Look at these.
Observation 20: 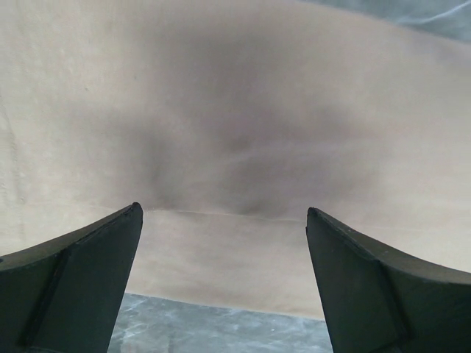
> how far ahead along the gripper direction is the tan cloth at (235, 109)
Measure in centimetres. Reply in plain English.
That'd be 4.2cm.
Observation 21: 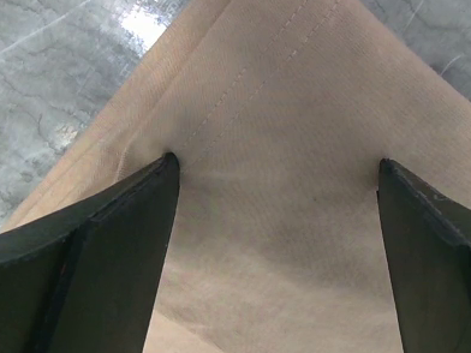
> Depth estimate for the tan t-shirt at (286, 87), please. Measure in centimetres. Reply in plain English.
Roughly 14.7cm from the viewpoint.
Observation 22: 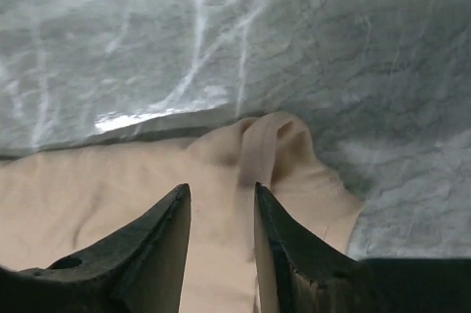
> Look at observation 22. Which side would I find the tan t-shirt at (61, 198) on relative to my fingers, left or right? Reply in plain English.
From what I can see, left.
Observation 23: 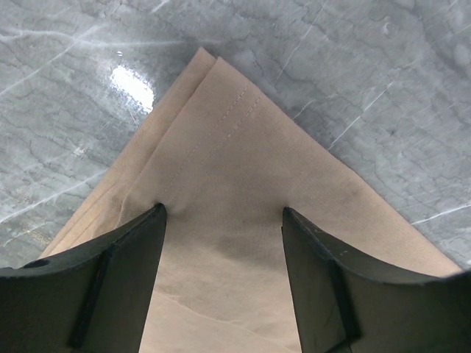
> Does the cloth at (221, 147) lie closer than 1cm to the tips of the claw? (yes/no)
No
